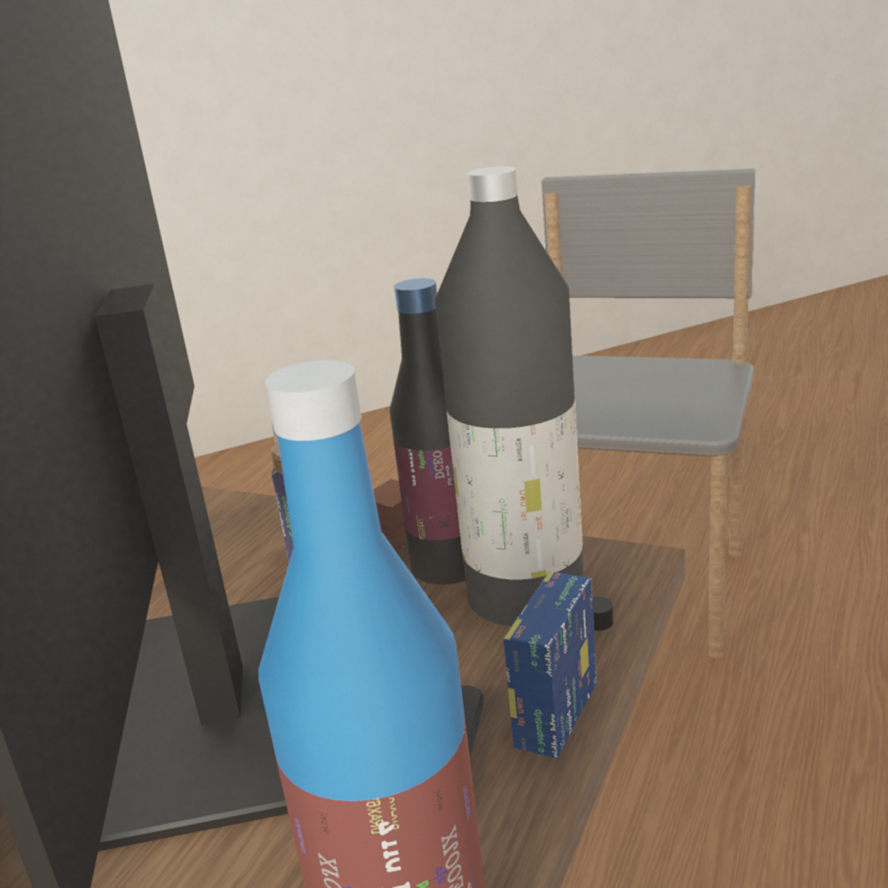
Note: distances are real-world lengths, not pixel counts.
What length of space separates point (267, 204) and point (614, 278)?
48.90 inches

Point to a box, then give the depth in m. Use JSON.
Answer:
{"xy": [551, 663], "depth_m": 0.545}

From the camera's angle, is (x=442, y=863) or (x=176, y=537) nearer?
(x=442, y=863)

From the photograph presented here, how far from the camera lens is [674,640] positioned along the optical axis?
1947 millimetres

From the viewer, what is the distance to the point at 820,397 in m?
2.949

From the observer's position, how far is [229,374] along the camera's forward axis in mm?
2980

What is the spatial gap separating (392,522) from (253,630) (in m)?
0.152

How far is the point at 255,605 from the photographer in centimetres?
74.0

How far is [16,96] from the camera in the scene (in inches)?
17.04

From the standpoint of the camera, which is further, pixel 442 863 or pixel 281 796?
pixel 281 796

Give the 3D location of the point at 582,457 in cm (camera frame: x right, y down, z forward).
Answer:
(38.7, 3.9, 274.1)

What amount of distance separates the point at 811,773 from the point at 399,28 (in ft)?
7.420

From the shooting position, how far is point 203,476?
2.888 metres

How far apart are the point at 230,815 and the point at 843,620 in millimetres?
1681

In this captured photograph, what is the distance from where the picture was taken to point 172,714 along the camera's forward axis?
0.632m

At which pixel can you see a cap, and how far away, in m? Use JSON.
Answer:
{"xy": [602, 613], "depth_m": 0.677}

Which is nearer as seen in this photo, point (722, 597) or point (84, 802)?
point (84, 802)

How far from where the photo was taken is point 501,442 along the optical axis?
638 mm

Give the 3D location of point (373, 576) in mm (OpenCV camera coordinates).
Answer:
(-25, 47, 344)
